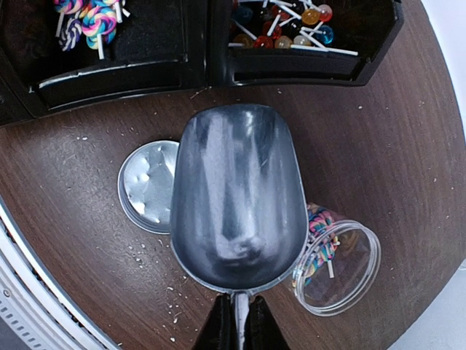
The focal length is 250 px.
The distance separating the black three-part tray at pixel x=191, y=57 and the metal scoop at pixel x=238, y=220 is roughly 9.0cm.
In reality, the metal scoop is 6.0cm wide.
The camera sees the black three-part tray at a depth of 12.5cm.
